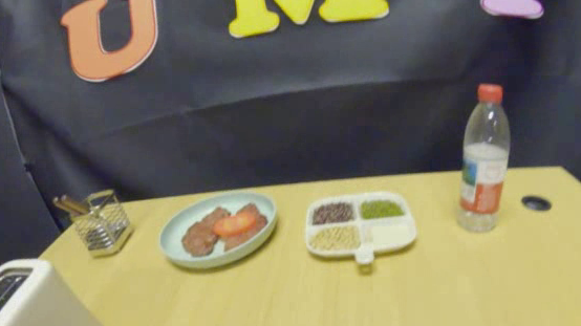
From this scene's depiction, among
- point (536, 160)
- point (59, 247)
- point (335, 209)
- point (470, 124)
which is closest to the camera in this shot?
point (470, 124)

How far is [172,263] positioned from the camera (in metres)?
0.468

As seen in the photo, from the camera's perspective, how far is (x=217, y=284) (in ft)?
1.326

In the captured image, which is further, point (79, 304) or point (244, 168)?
point (244, 168)

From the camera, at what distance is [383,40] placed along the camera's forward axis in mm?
650

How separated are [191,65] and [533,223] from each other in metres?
0.754

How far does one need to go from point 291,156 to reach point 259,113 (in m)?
0.132

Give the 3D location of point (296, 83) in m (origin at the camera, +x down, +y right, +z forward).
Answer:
(-0.198, 0.008, 0.710)

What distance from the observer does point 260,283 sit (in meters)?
0.394

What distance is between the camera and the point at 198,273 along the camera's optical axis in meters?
0.435

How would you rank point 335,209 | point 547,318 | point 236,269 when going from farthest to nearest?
point 335,209 → point 236,269 → point 547,318

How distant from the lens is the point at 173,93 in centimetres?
74.2

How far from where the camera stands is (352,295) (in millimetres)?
346

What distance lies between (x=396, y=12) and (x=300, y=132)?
1.226 ft

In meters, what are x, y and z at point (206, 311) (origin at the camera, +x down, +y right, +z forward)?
(0.195, -0.105, 0.353)

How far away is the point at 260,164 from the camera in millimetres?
777

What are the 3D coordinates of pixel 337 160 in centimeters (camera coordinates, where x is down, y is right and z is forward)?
(-0.6, 10.3, 75.2)

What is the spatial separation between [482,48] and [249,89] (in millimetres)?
518

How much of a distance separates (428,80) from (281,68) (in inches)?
12.21

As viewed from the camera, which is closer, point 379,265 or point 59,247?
point 379,265

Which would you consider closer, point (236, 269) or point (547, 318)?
point (547, 318)

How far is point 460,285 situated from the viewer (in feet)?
1.061

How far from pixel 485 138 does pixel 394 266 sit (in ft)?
0.711
